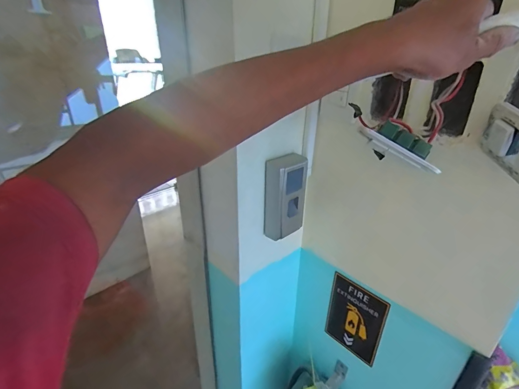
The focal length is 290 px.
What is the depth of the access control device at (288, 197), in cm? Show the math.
Opposite edges: (286, 154), (283, 238)
Real span ≈ 15.5 cm
Span in pixels = sqrt((286 - 283)^2 + (238 - 154)^2) = 84 px
Distance = focal length * real span / span in pixels = 290 * 15.5 / 84 = 53.5 cm
